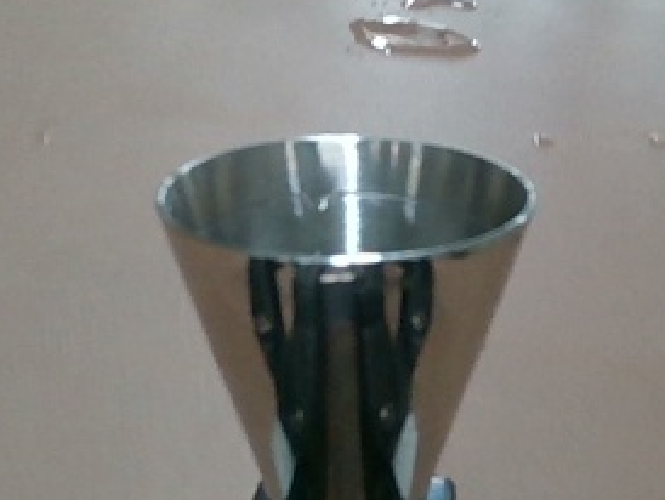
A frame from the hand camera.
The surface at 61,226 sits 0.374 m from the camera.
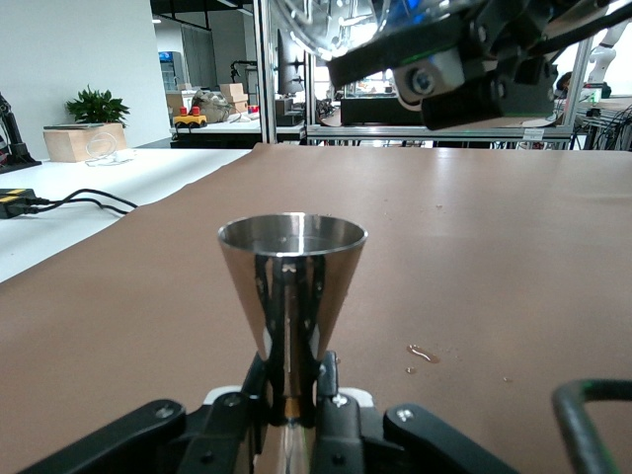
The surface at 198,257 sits 0.495 m from the camera.
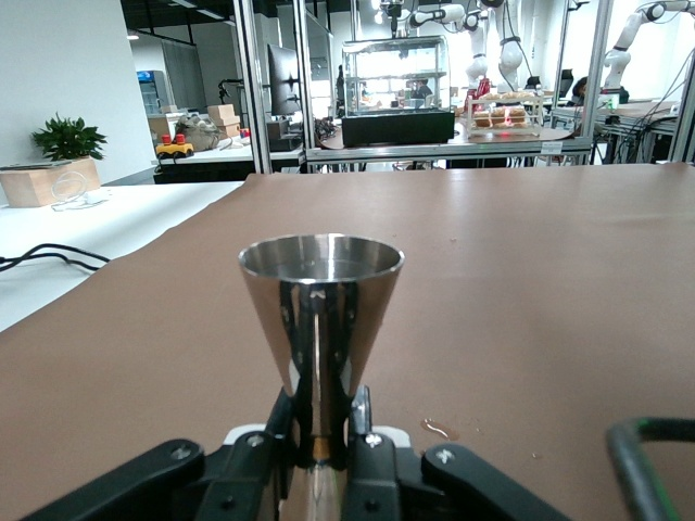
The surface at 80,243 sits 0.787 m from the camera.
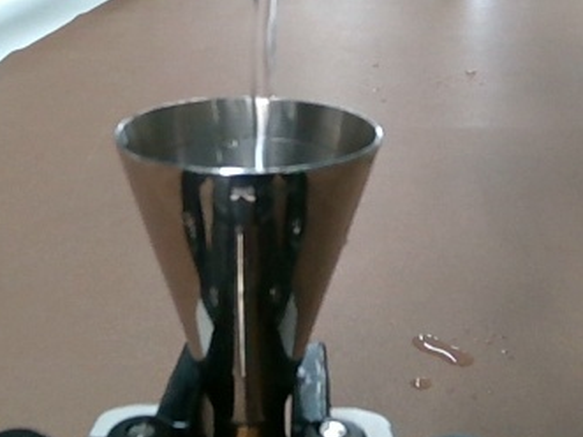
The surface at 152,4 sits 1.011 m from the camera.
